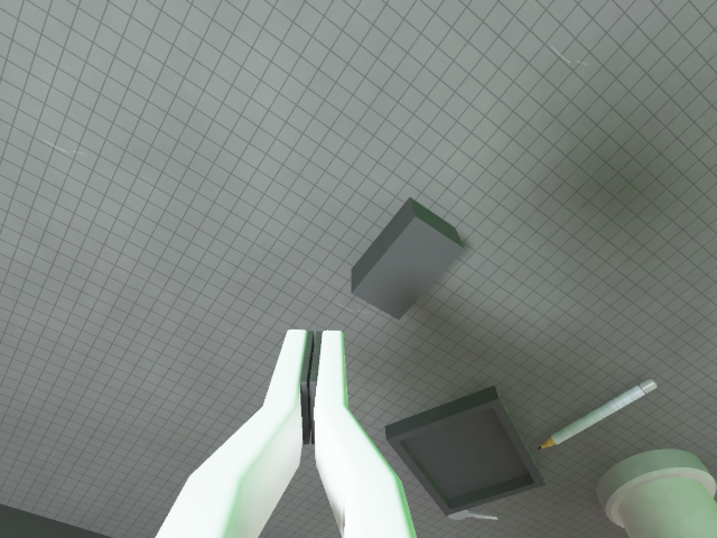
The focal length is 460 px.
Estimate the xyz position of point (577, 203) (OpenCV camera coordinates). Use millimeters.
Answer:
(125, -37, 260)

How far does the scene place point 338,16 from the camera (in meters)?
0.21

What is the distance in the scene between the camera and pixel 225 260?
0.28m

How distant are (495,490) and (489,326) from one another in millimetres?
175

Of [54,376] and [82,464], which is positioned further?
[82,464]

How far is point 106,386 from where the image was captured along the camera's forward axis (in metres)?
0.33

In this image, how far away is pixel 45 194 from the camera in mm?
250

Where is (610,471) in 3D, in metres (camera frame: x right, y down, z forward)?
(0.215, 0.173, 0.390)

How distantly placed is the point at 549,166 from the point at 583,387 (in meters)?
0.18

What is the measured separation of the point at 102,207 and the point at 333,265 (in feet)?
0.44

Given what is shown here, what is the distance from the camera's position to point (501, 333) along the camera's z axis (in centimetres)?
30.9

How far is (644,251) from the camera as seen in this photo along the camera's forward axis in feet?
0.91

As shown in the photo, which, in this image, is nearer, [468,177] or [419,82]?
[419,82]

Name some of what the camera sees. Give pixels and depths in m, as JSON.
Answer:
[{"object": "block", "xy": [404, 259], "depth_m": 0.247}, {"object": "key", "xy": [472, 513], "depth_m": 0.418}, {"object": "pen", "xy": [601, 413], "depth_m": 0.344}, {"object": "tray", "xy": [466, 452], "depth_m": 0.370}]

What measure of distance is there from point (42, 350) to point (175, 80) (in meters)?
0.21

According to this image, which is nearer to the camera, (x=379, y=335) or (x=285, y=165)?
(x=285, y=165)

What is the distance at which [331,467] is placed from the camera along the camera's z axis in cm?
10.0

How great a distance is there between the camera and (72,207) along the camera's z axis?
255mm
